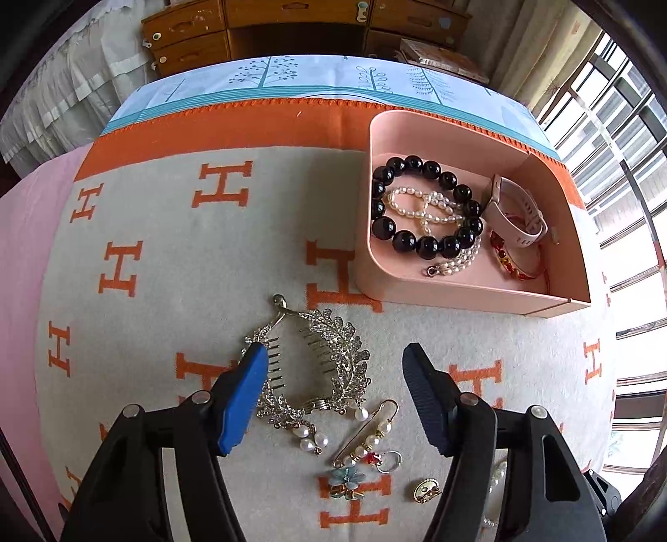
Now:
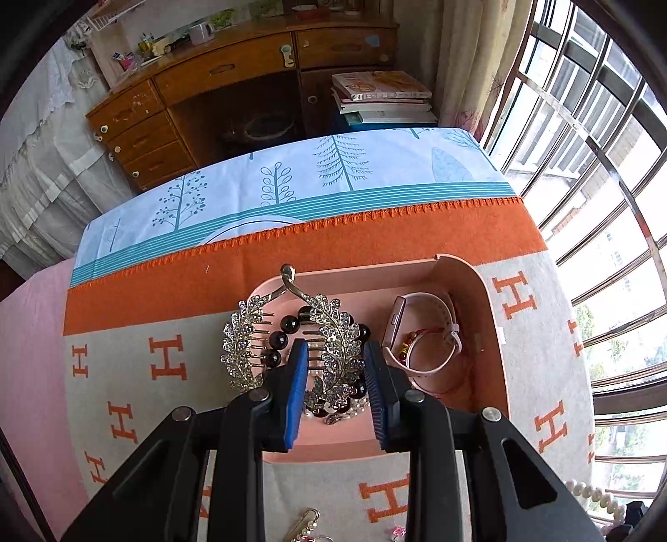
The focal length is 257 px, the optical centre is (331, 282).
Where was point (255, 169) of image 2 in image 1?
[350, 65]
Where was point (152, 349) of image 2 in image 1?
[203, 175]
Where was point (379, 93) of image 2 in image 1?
[444, 64]
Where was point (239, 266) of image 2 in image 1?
[336, 119]
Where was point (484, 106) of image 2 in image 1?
[537, 102]
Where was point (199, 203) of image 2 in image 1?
[289, 73]
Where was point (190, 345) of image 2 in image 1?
[263, 171]
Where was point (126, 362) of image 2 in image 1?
[157, 191]
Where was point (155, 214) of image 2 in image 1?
[233, 76]
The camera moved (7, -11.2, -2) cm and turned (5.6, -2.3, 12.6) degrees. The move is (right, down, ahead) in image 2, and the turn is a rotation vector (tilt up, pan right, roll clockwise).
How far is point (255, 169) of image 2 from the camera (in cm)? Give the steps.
In image 1: (350, 65)
Lens distortion: too large to triangulate
Depth ≈ 28.5 cm
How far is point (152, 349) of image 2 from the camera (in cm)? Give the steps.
In image 1: (203, 175)
Lens distortion: too large to triangulate
Depth ≈ 20.5 cm
